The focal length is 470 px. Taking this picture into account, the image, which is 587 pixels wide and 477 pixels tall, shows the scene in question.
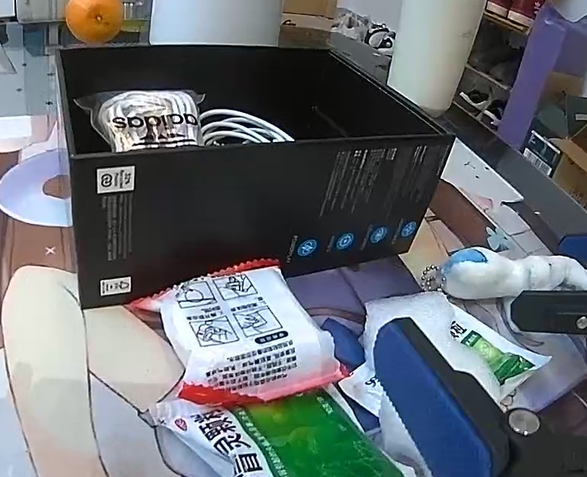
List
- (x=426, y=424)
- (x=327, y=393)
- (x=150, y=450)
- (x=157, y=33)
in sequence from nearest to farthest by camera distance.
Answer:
1. (x=426, y=424)
2. (x=150, y=450)
3. (x=327, y=393)
4. (x=157, y=33)

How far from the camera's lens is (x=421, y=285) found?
0.243m

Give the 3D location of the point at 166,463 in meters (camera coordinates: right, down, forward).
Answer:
(-0.038, 0.076, 0.140)

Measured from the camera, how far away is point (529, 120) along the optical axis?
1.352 metres

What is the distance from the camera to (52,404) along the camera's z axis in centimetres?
14.2

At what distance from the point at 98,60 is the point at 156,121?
49mm

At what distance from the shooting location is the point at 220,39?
0.434 meters

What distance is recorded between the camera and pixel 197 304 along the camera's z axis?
0.546 ft

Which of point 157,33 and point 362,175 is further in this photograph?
point 157,33

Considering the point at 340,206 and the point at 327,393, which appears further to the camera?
the point at 340,206

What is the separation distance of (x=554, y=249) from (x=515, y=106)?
1298 mm

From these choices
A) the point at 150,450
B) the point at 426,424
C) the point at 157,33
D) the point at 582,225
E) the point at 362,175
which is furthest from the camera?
the point at 157,33

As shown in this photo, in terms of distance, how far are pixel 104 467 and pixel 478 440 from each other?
0.115 m

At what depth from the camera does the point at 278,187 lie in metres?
0.182

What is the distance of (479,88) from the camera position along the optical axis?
1.605m

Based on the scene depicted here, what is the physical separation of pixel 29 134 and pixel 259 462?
0.254 m

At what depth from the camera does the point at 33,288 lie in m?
0.178

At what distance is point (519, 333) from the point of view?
22.9 cm

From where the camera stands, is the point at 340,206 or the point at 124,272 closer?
the point at 124,272

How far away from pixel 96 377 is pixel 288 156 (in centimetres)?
10.9

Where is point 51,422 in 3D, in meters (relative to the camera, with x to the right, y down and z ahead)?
(-0.079, 0.066, 0.137)

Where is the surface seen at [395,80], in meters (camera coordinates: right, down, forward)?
(0.106, -0.151, 0.441)

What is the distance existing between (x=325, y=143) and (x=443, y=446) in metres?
0.123
